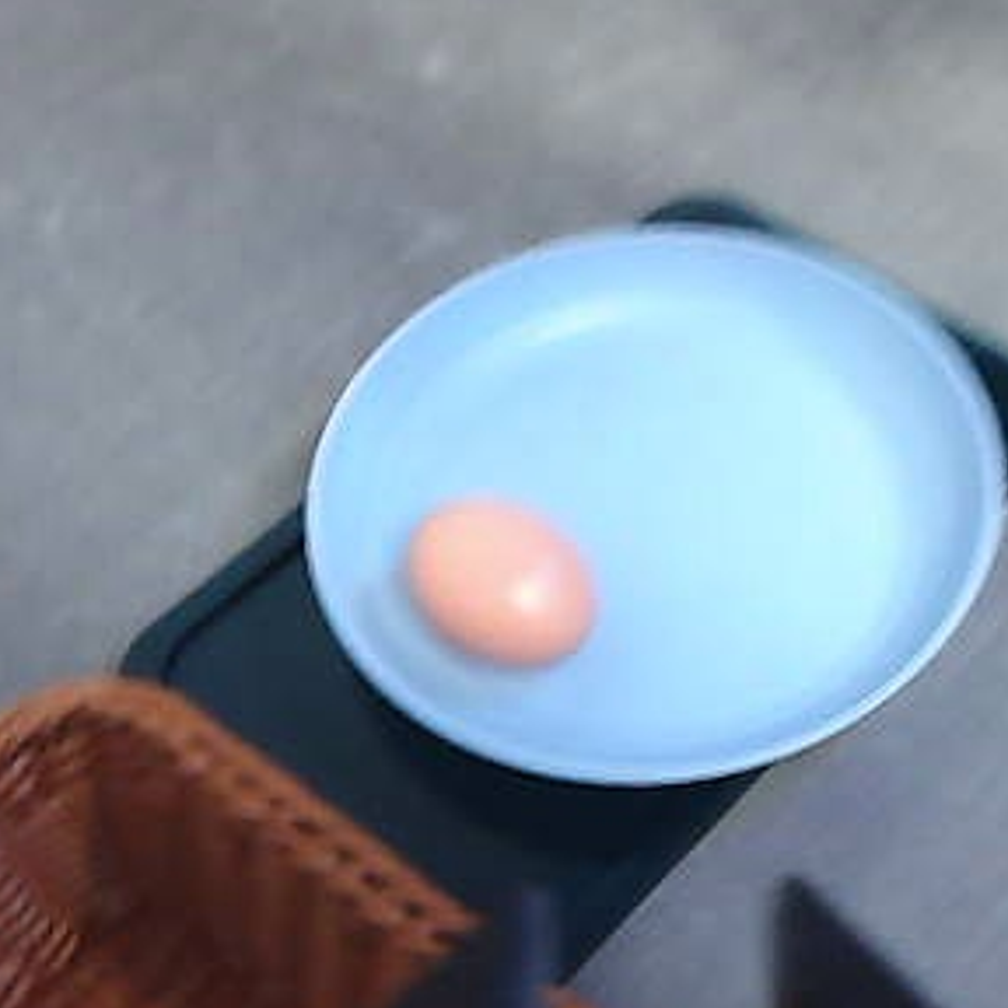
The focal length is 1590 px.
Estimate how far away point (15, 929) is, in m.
0.396
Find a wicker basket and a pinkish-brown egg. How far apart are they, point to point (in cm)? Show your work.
Wicker basket: at (155, 918), depth ≈ 41.2 cm
Pinkish-brown egg: at (505, 586), depth ≈ 43.7 cm
Gap in the image plane ≈ 12.2 cm
Depth gap = 43.7 - 41.2 = 2.5 cm
Total distance = sqrt(gap in the image plane^2 + depth gap^2) = sqrt(12.2^2 + 2.5^2) = 12.5 cm
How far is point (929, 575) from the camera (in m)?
0.466
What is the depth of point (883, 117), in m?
0.603
